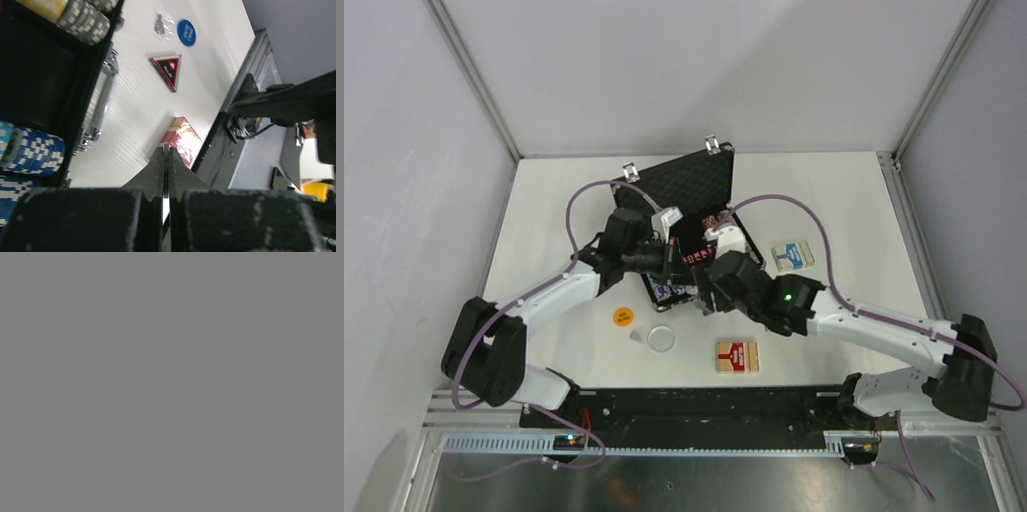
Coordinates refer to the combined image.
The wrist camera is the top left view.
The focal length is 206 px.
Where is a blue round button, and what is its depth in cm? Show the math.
Pixel: (186, 31)
Opposite edges: (182, 20), (190, 45)
Size in pixels = sqrt((190 - 182)^2 + (45 - 20)^2) = 26 px
Real size: about 4.7 cm
Depth = focal length * real size / size in pixels = 206 * 4.7 / 26 = 37.2 cm
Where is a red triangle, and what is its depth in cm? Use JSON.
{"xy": [168, 71], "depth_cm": 33.9}
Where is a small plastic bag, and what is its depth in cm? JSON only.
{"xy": [163, 23], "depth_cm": 34.2}
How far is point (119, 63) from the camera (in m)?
0.283
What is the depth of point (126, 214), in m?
0.032
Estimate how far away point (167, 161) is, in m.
0.113
